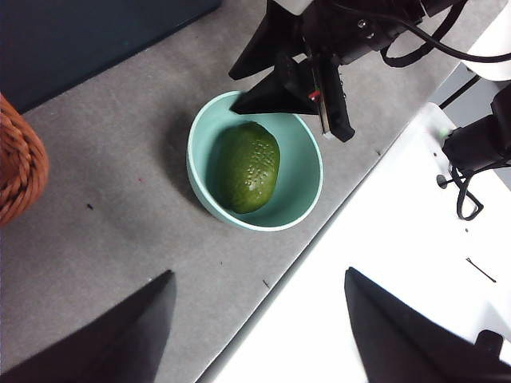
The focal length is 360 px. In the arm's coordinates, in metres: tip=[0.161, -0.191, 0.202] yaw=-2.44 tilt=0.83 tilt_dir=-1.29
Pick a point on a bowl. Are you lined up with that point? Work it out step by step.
Bowl: pixel (293, 199)
Going straight down, the gripper lands at: (167, 313)
Offset right in the picture ≈ 0.092 m
Offset up in the picture ≈ 0.094 m
Picture right, in the arm's axes = (cos(yaw), sin(yaw)) = (cos(-2.44), sin(-2.44)) = (-0.764, -0.645)
Picture up, in the arm's axes = (-sin(yaw), cos(yaw)) = (0.645, -0.764)
Move = offset right · picture right + offset up · picture up = 0.092 · (-0.764, -0.645) + 0.094 · (0.645, -0.764) = (-0.010, -0.131) m
Target = tip + move = (0.161, -0.191) + (-0.010, -0.131) = (0.151, -0.322) m
Length of the move = √((-0.010)² + (-0.131)²) = 0.131 m
Lined up (within 0.02 m)? 0.131 ≥ 0.02, so no
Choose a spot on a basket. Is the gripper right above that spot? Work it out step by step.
Basket: pixel (24, 159)
Going straight down, the gripper lands at: (167, 313)
Offset right in the picture ≈ -0.101 m
Offset up in the picture ≈ 0.079 m
Picture right, in the arm's axes = (cos(yaw), sin(yaw)) = (cos(-2.44), sin(-2.44)) = (-0.764, -0.645)
Picture up, in the arm's axes = (-sin(yaw), cos(yaw)) = (0.645, -0.764)
Move = offset right · picture right + offset up · picture up = -0.101 · (-0.764, -0.645) + 0.079 · (0.645, -0.764) = (0.128, 0.005) m
Target = tip + move = (0.161, -0.191) + (0.128, 0.005) = (0.289, -0.186) m
Length of the move = √(0.128² + 0.005²) = 0.128 m
Lined up (within 0.02 m)? 0.128 ≥ 0.02, so no
